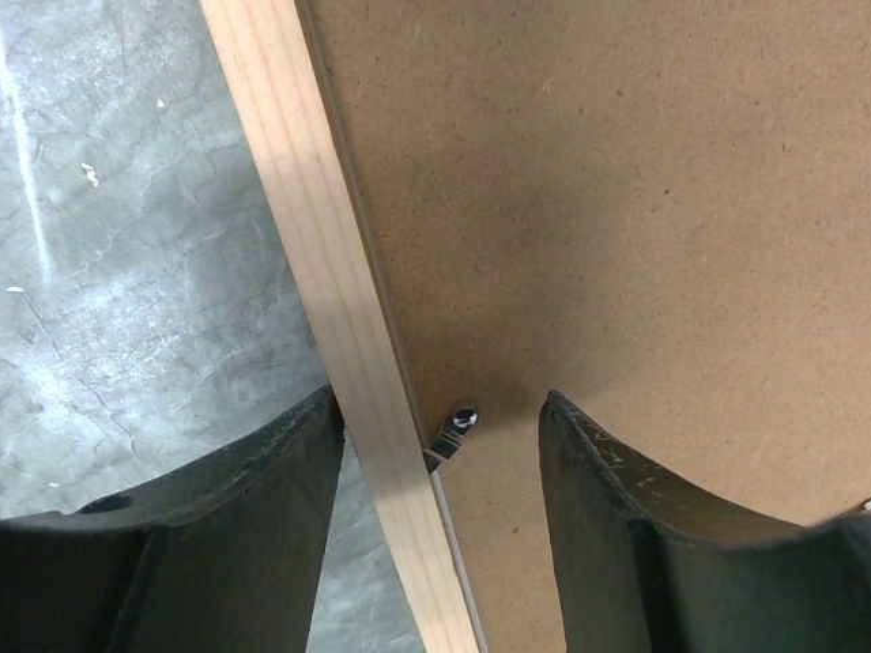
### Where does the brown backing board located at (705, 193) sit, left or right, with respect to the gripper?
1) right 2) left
1

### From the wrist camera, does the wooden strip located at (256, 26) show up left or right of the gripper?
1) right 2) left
2

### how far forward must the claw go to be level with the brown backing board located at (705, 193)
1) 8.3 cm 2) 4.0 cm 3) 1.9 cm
2

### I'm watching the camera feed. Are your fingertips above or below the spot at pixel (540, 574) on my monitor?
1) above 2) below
1

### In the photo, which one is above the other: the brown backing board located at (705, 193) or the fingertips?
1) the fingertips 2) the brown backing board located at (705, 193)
2

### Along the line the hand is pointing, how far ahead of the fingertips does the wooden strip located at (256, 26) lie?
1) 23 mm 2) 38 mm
1

